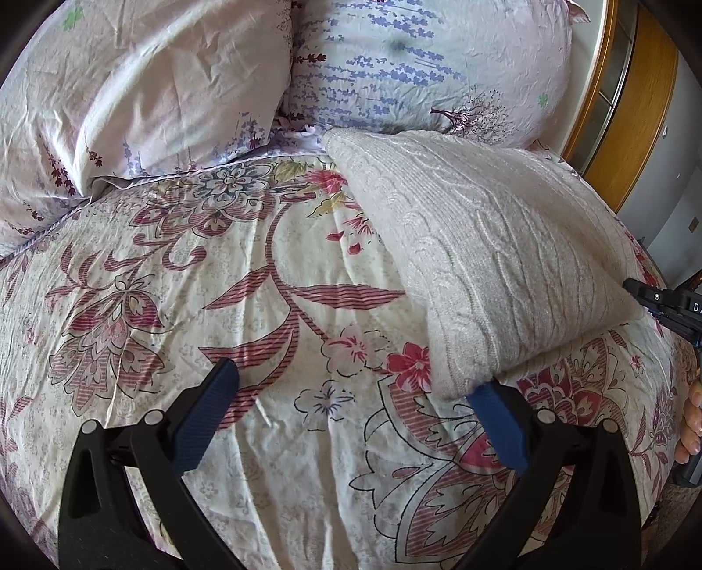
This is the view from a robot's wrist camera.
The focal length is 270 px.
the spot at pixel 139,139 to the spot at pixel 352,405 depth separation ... 38 mm
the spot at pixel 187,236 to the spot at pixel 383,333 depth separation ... 27 mm
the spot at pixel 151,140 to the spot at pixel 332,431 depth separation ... 54 mm
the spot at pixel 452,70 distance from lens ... 195 mm
